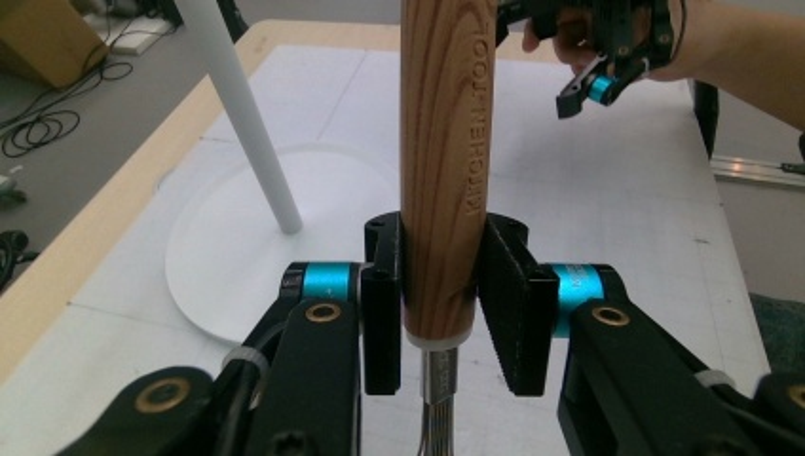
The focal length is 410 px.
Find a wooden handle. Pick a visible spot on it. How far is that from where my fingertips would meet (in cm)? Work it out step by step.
Where the fingertips would meet: pixel (437, 255), depth ≈ 11.4 cm
Wooden handle: pixel (449, 25), depth ≈ 8.3 cm
Ahead = object depth - fingertip depth = 8.3 - 11.4 = -3.1 cm
Right of the fingertips ≈ 0.0 cm
Down from the fingertips ≈ -4.8 cm
Distance = sqrt(ahead^2 + right^2 + down^2) = sqrt((-3.1)^2 + 0.0^2 + (-4.8)^2) = 5.7 cm
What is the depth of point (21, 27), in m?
1.49
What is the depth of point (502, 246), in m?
0.09
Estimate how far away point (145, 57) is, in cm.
179.7
